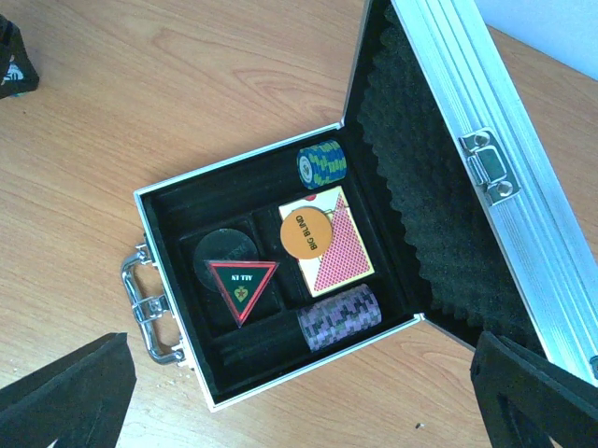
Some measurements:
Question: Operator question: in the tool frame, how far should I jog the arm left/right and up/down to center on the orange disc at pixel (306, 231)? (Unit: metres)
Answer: right: 0.001 m; down: 0.084 m

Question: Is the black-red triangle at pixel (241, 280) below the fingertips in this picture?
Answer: no

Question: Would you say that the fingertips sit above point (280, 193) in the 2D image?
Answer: no

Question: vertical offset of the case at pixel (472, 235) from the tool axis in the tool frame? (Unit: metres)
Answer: down: 0.023 m

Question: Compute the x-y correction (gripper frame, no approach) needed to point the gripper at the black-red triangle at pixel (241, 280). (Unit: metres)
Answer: left: 0.059 m; down: 0.124 m

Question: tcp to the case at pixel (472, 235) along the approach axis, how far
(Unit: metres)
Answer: approx. 0.112 m

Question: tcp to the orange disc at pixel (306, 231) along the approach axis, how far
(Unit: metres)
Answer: approx. 0.236 m

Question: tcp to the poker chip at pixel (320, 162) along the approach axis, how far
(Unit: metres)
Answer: approx. 0.260 m

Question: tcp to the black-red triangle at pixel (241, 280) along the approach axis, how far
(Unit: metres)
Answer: approx. 0.212 m

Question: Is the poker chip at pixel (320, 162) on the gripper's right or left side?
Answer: right

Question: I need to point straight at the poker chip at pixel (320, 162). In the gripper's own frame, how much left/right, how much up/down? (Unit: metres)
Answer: right: 0.014 m; down: 0.025 m

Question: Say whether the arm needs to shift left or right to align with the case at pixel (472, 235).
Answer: right

